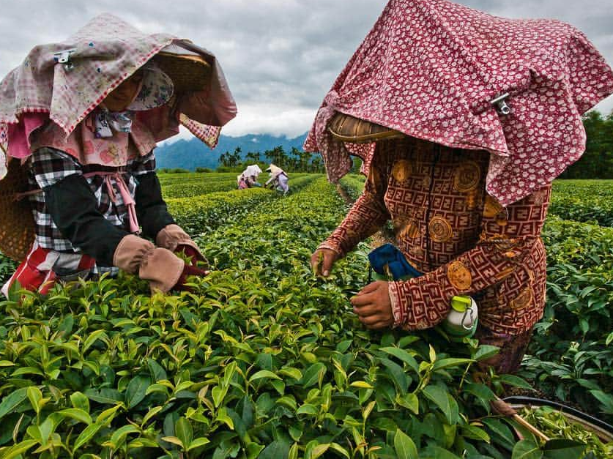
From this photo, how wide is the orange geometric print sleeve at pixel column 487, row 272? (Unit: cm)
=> roughly 18.8 cm
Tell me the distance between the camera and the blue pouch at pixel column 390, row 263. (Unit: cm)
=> roughly 105.4 cm
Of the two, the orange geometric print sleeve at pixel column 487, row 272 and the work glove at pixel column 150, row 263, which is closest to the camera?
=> the orange geometric print sleeve
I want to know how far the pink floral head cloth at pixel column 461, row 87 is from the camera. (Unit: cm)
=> roughly 80.8 cm
